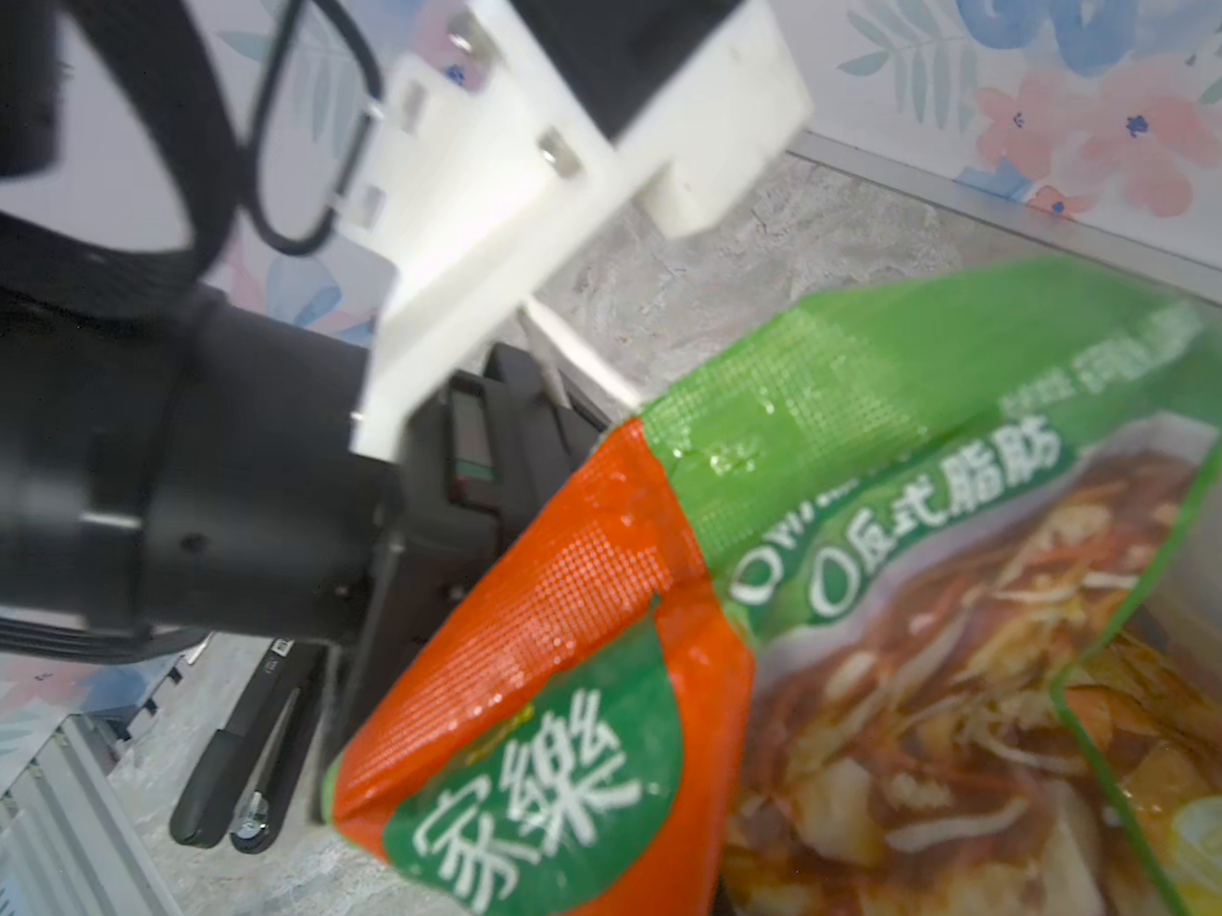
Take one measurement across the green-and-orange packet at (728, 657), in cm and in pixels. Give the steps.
Real span: about 9.4 cm
Edge pixels: (469, 906), (1125, 280)
Span in pixels = sqrt((1125 - 469)^2 + (906 - 280)^2) = 907 px
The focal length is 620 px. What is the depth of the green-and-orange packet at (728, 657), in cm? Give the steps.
Depth = focal length * real span / span in pixels = 620 * 9.4 / 907 = 6.4 cm
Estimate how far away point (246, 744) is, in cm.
42.1
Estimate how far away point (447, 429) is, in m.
0.111
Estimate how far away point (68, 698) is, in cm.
52.1
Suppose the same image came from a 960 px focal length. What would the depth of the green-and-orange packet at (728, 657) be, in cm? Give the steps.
Depth = focal length * real span / span in pixels = 960 * 9.4 / 907 = 9.9 cm
